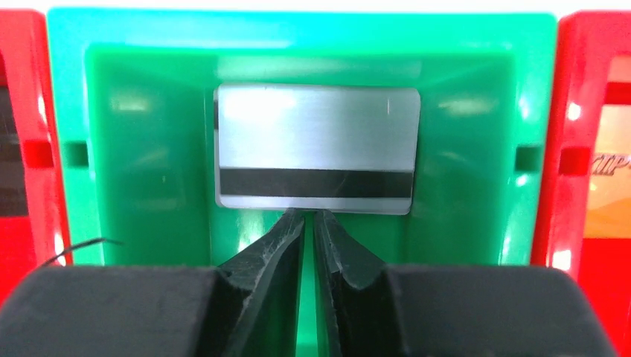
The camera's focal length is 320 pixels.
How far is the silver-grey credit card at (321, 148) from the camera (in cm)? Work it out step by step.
Physical size ≈ 8.7 cm
Edges: (215, 145), (416, 151)
Apparent size = sqrt((416 - 215)^2 + (151 - 145)^2) = 201 px
Depth = focal length * physical size / apparent size = 320 * 8.7 / 201 = 13.9 cm
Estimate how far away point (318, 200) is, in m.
0.14
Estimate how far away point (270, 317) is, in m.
0.07
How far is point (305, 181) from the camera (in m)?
0.14
